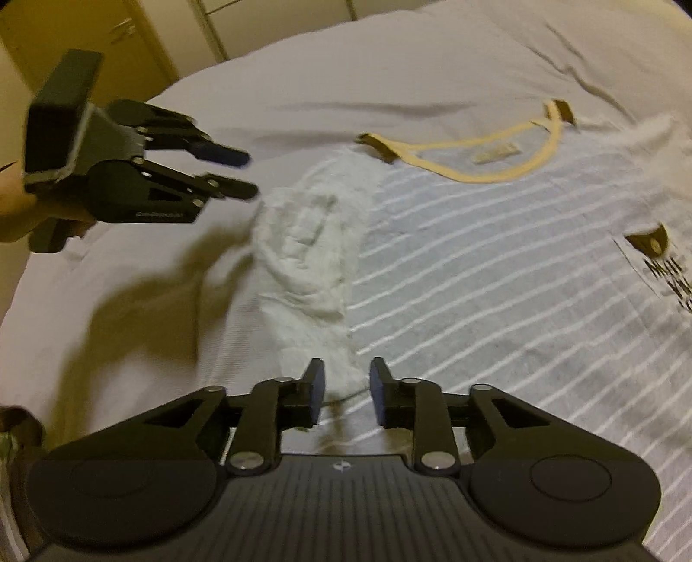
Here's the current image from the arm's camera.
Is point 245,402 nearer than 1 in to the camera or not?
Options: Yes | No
No
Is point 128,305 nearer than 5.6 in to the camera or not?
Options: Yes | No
No
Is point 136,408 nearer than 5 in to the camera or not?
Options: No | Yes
No
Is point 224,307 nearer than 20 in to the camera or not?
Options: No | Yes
Yes
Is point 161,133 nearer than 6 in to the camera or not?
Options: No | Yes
No
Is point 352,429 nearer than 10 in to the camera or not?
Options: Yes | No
Yes
